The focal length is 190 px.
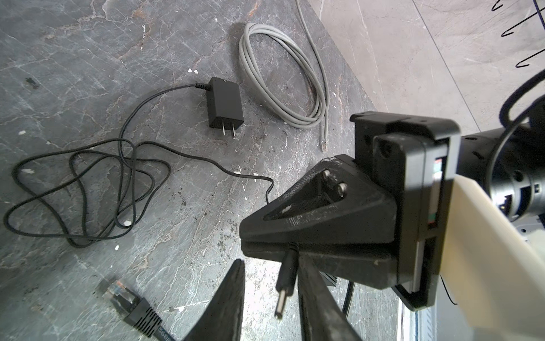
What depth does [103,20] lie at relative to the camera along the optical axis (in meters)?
0.189

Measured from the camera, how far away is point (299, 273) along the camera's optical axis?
0.083m

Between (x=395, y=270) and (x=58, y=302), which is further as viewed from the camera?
(x=58, y=302)

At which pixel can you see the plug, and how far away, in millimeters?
(285, 284), 82 millimeters

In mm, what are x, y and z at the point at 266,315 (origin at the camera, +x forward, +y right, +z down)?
(198, -5, 149)

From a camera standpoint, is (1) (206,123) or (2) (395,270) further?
(1) (206,123)

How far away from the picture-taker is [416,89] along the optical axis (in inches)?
22.51

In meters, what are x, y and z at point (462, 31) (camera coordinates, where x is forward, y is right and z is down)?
(0.463, 0.467, -0.297)

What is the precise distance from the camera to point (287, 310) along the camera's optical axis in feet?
0.703

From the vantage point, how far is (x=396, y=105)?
0.619 m

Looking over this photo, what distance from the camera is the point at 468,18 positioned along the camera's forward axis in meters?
0.448

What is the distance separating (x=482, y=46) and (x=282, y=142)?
0.574 meters

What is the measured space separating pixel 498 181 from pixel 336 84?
0.422 metres

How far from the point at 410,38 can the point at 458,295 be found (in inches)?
25.23

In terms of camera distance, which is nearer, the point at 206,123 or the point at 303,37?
the point at 206,123

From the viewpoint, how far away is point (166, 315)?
0.497 feet

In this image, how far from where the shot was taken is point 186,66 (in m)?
0.230

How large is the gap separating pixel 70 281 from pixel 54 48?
17.3cm
